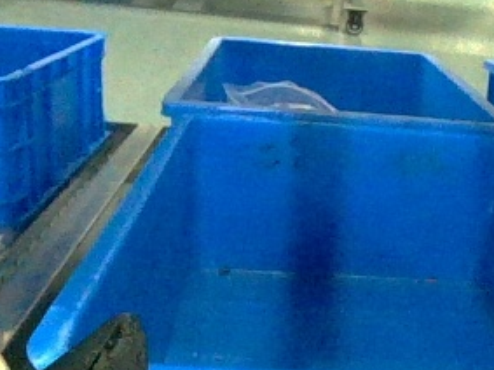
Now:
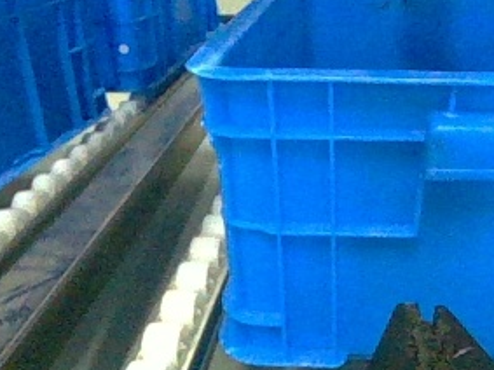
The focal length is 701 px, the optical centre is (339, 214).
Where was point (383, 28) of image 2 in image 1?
[272, 184]
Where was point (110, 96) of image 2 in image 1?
out of view
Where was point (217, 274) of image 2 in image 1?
out of view
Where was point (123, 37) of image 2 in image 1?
out of view
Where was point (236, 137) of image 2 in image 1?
out of view
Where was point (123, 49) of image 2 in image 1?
out of view
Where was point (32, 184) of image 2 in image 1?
out of view
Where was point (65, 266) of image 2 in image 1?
out of view
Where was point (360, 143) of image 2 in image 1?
out of view
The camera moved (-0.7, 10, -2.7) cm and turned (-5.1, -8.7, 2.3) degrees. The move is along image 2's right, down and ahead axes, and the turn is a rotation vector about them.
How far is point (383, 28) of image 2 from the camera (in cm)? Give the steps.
Match in image 1: (272, 184)
Lens distortion: small
Corrected for the turn = (272, 184) rotated by (5.1, 8.7, -2.3) degrees = (376, 122)
Parallax in y = 122 - 28 = 94 px
Pixels from centre = 122 - 214 = -92 px
Depth = (focal length · move down - pixels from centre · move ahead) / parallax = (701 · 10 - (-92) · (-2.7)) / 94 = (7010 - 248.4) / 94 = 6761.6 / 94 = 71.9 cm
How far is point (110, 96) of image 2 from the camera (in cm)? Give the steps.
Match in image 1: out of view, so can't triangulate
Depth by eye ≈ 83.8 cm
